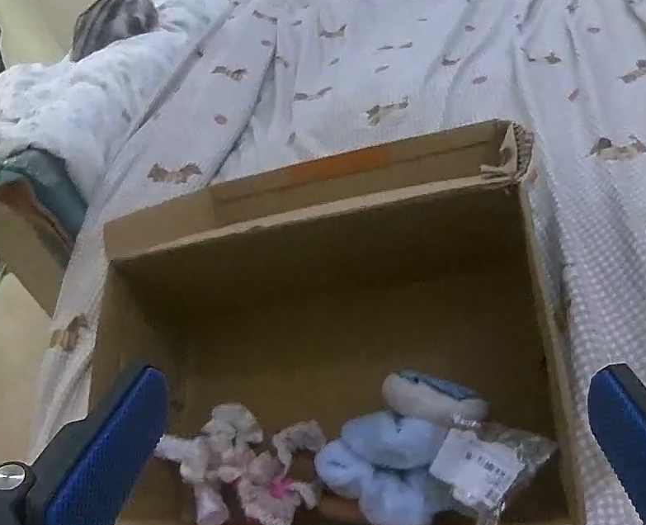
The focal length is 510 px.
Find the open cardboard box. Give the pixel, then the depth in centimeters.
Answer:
[320,262], 33.9 centimeters

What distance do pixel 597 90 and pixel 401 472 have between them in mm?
518

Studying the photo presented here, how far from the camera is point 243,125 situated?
2.761 feet

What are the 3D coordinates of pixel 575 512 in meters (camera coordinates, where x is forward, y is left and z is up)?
(0.185, -0.107, -0.113)

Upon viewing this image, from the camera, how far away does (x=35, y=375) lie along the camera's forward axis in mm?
1491

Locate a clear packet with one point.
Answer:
[485,465]

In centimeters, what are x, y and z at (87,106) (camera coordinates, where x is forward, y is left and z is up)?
(72.2, 38.2, 23.9)

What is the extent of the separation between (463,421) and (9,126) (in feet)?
2.313

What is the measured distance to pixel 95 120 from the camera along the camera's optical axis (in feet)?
2.396

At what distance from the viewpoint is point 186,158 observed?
2.407 feet

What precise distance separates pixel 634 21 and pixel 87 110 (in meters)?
0.893

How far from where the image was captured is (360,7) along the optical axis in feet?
3.472

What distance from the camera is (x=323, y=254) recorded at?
0.329 m

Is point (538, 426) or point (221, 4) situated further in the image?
point (221, 4)

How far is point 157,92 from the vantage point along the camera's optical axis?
2.880 ft

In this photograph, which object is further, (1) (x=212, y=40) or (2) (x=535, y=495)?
(1) (x=212, y=40)

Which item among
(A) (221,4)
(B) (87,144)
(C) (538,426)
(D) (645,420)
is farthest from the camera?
(A) (221,4)

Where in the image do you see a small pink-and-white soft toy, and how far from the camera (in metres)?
[252, 468], 0.300 metres

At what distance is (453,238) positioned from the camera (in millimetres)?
308

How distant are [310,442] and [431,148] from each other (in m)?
0.269
